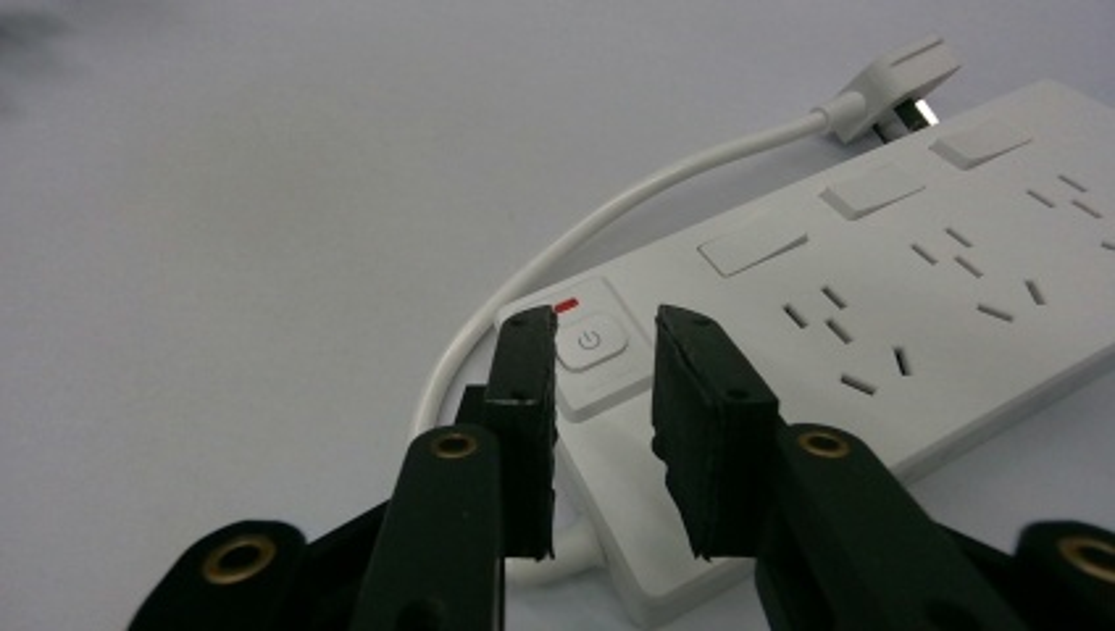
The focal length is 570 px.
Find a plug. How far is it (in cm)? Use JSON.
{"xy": [887, 88], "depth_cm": 19.8}
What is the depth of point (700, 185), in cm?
22.2
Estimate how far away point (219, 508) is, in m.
0.158
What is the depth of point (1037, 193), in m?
0.169
